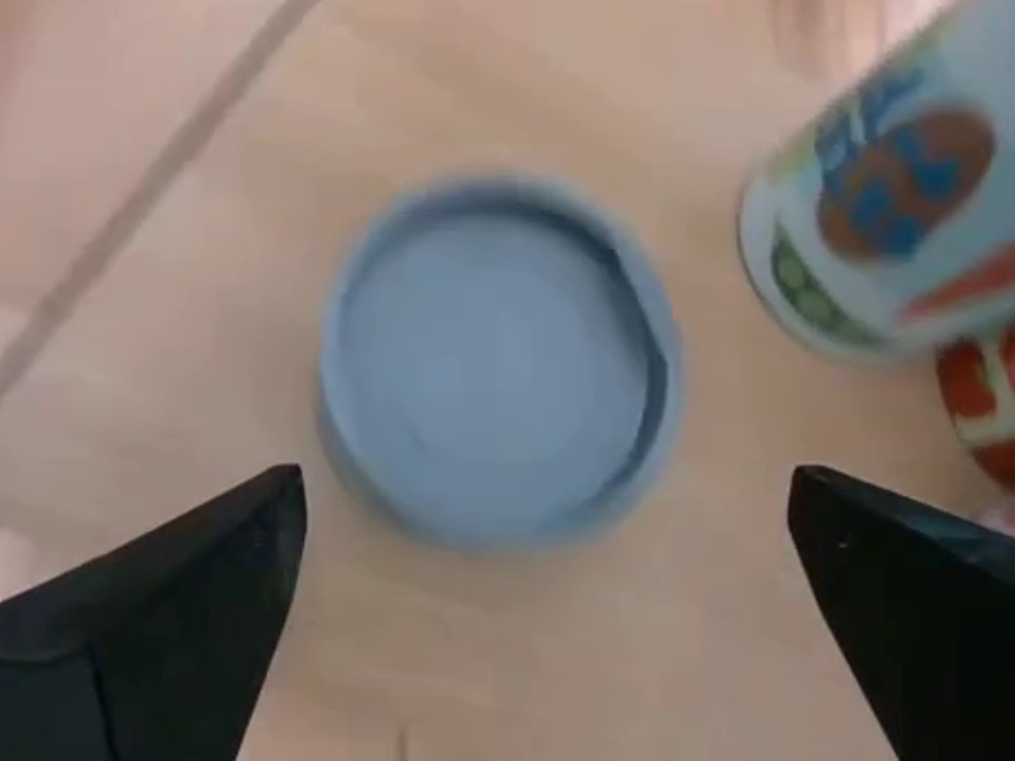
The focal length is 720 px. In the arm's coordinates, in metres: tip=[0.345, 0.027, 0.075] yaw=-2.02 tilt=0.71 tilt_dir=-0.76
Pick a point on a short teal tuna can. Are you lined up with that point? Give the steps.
Short teal tuna can: pixel (497, 365)
Going straight down, the gripper lands at: (520, 506)
Gap right in the picture ≈ -0.004 m
Gap up in the picture ≈ 0.027 m
Picture right, in the arm's axes = (cos(yaw), sin(yaw)) = (cos(-2.02), sin(-2.02)) = (-0.434, -0.901)
Picture up, in the arm's axes = (-sin(yaw), cos(yaw)) = (0.901, -0.434)
Move = gap right · picture right + gap up · picture up = -0.004 · (-0.434, -0.901) + 0.027 · (0.901, -0.434) = (0.026, -0.008) m
Goal = tip + move = (0.345, 0.027) + (0.026, -0.008) = (0.371, 0.019) m
Distance to move = √(0.026² + (-0.008)²) = 0.027 m
Lined up (within 0.02 m)? 0.027 ≥ 0.02, so no
